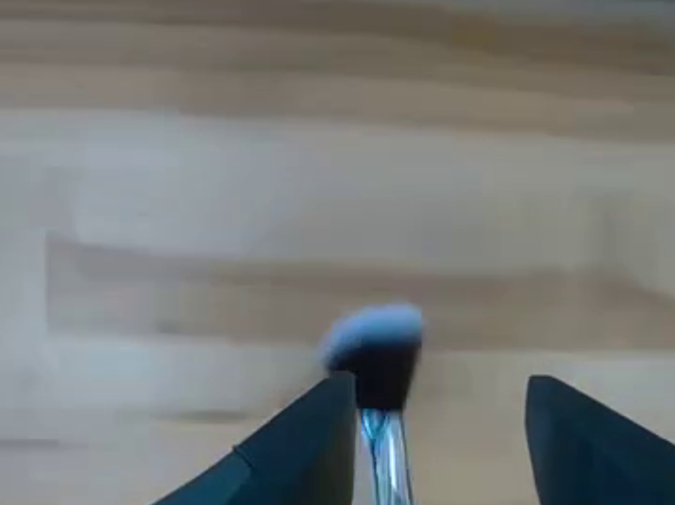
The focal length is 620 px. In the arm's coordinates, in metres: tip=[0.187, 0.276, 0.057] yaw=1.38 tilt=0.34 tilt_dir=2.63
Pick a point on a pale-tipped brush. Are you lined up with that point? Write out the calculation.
Pale-tipped brush: pixel (384, 428)
Where the gripper would land: (413, 371)
Error right in the picture ≈ -0.007 m
Error up in the picture ≈ -0.015 m
Picture right, in the arm's axes = (cos(yaw), sin(yaw)) = (cos(1.38), sin(1.38)) = (0.190, 0.982)
Picture up, in the arm's axes = (-sin(yaw), cos(yaw)) = (-0.982, 0.190)
Move = error right × picture right + error up × picture up = -0.007 × (0.190, 0.982) + (-0.015) × (-0.982, 0.190) = (0.013, -0.010) m
New position = tip + move = (0.187, 0.276) + (0.013, -0.010) = (0.200, 0.266) m
Length of the move = √(0.013² + (-0.010)²) = 0.016 m
Lined up (within 0.02 m)? 0.016 < 0.02, so yes
